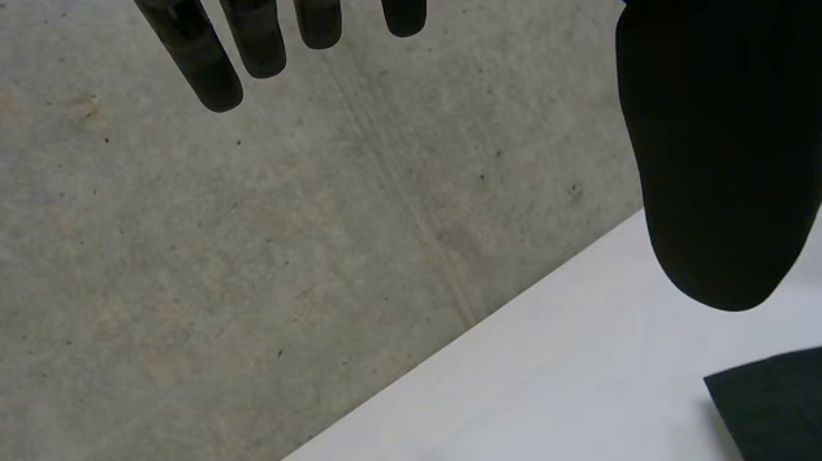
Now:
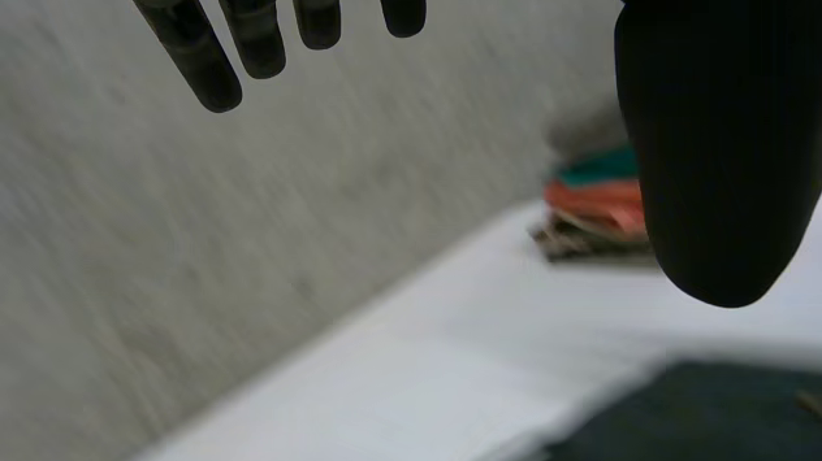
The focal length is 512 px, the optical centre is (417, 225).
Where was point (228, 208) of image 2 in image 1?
[507, 120]
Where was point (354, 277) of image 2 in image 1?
[620, 183]
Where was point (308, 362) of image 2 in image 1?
[591, 259]
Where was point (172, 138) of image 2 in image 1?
[459, 59]
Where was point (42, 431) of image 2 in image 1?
[388, 306]
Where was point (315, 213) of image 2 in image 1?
[581, 122]
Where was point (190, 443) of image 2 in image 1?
[499, 323]
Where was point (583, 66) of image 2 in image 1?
out of view
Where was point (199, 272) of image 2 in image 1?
[489, 178]
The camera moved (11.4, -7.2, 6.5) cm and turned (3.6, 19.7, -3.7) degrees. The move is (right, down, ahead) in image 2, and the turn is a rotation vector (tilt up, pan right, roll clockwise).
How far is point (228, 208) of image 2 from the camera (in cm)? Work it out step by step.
Same point in image 1: (507, 120)
Lens distortion: small
Without the rotation = (507, 120) rotated by (-3.6, -19.7, 3.7) degrees = (335, 154)
Shift in x = 335 - 228 = 107 px
Pixels from centre = 335 - 417 = -82 px
Depth = (focal length * move right - pixels from centre * move ahead) / shift = (512 * 11.4 - (-82) * 6.5) / 107 = (5836.8 - (-533)) / 107 = 6369.8 / 107 = 59.5 cm
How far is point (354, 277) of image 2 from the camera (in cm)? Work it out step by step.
Same point in image 1: (620, 183)
Lens distortion: small
Without the rotation = (620, 183) rotated by (-3.6, -19.7, 3.7) degrees = (435, 224)
Shift in x = 435 - 354 = 81 px
Pixels from centre = 435 - 417 = 18 px
Depth = (focal length * move right - pixels from centre * move ahead) / shift = (512 * 11.4 - 18 * 6.5) / 81 = (5836.8 - 117) / 81 = 5719.8 / 81 = 70.6 cm
